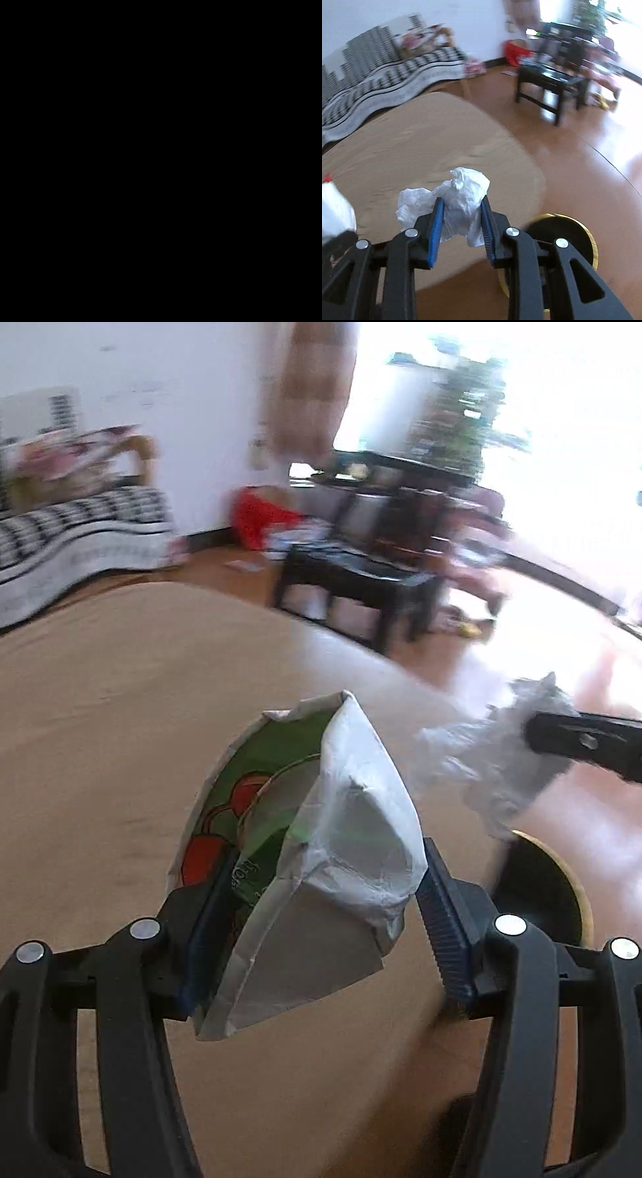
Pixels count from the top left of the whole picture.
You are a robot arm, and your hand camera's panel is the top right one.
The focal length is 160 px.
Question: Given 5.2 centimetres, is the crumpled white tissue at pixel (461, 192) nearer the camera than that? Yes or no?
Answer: no

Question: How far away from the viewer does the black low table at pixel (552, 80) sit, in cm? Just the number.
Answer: 84.5

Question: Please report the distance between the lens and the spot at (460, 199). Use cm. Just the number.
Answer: 10.7

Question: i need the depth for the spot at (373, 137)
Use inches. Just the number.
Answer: 15.4

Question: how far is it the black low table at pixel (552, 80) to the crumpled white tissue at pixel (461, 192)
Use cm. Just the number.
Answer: 99.7

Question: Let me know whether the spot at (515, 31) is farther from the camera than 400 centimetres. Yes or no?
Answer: no

